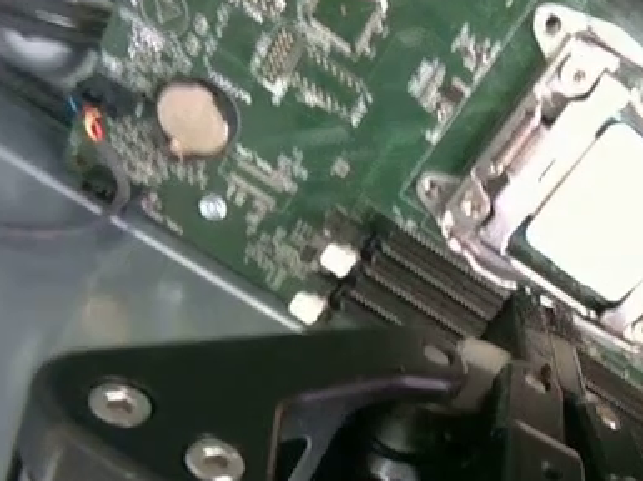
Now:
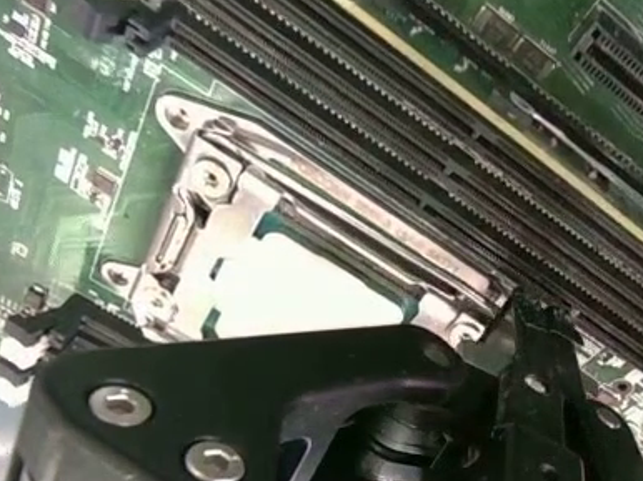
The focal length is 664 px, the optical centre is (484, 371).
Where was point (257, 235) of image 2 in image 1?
[599, 133]
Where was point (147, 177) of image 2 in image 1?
[497, 87]
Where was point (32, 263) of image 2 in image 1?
[347, 182]
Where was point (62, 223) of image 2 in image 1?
[395, 138]
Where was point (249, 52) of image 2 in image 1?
out of view
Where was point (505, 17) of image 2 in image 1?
out of view
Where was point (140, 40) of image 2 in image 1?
out of view
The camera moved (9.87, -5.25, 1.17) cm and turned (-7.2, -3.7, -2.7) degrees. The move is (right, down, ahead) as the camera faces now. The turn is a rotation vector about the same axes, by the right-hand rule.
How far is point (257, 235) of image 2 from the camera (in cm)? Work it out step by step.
Same point in image 1: (599, 133)
Lens distortion: small
Corrected for the turn = (599, 133) rotated by (7.2, 3.7, 2.7) degrees = (666, 37)
Shift in x = 666 − 257 = 409 px
Pixels from centre = 666 − 484 = 182 px
Depth = (focal length × move right − pixels from centre × move ahead) ÷ shift = (664 × 9.87 − 182 × 1.17) ÷ 409 = (6553.68 − 212.94) ÷ 409 = 6340.74 ÷ 409 = 15.5 cm
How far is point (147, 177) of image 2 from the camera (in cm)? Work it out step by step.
Same point in image 1: (497, 87)
Lens distortion: small
Corrected for the turn = (497, 87) rotated by (7.2, 3.7, 2.7) degrees = (559, -17)
Shift in x = 559 − 147 = 412 px
Pixels from centre = 559 − 484 = 75 px
Depth = (focal length × move right − pixels from centre × move ahead) ÷ shift = (664 × 9.87 − 75 × 1.17) ÷ 412 = (6553.68 − 87.75) ÷ 412 = 6465.93 ÷ 412 = 15.7 cm
